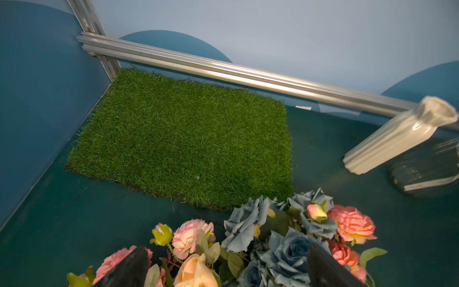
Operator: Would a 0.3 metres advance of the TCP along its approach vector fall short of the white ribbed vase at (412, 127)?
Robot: no
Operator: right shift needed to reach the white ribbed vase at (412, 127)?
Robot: yes
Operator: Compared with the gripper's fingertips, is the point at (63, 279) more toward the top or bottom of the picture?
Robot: bottom
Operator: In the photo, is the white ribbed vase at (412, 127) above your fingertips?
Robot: yes
